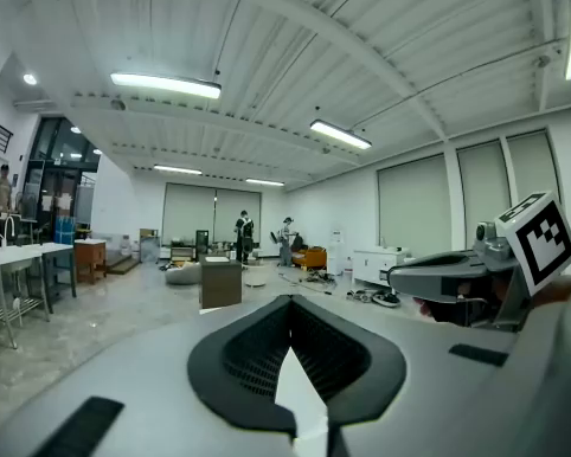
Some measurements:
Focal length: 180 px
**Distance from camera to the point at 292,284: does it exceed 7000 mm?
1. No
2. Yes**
1

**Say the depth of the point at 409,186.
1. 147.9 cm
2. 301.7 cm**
2

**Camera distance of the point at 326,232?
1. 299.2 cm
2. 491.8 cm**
2

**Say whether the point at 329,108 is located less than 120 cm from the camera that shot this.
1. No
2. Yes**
1

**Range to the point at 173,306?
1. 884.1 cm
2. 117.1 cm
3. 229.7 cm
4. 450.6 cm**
3

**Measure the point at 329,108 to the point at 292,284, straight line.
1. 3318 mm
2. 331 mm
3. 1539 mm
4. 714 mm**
1

